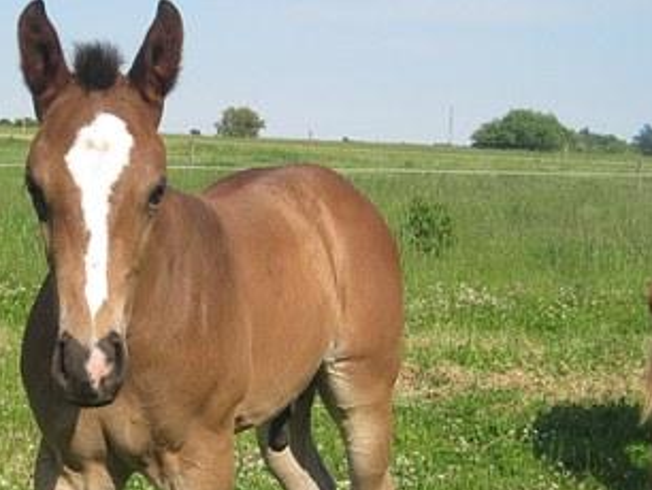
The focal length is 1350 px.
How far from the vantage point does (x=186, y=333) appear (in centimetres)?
398

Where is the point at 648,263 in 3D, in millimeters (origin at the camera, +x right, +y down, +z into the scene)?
(4391, 265, 18773)

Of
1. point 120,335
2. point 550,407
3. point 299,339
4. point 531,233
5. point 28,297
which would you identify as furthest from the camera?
point 531,233

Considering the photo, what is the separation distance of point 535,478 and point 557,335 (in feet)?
18.1

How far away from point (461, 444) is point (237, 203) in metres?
4.91

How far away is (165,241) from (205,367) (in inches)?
15.6

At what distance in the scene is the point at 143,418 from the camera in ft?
12.8

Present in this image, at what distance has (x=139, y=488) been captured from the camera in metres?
8.31

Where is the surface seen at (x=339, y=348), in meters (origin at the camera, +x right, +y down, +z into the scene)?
(0.05, 0.40, 5.20)

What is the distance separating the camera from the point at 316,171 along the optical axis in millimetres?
5728

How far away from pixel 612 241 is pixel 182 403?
1622 centimetres

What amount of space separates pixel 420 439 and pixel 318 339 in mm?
4896

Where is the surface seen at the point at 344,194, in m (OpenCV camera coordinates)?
(0.07, -0.20, 5.62)

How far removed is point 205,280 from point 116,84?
71 cm

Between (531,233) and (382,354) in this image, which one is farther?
(531,233)

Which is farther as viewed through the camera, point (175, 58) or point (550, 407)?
point (550, 407)

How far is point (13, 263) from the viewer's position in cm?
1767

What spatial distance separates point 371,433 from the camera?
530 centimetres

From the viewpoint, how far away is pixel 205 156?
3752 cm

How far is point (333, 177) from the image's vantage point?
227 inches

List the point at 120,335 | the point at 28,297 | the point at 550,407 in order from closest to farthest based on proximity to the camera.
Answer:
the point at 120,335 → the point at 550,407 → the point at 28,297

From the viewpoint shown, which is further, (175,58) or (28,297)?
(28,297)

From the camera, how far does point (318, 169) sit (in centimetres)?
582
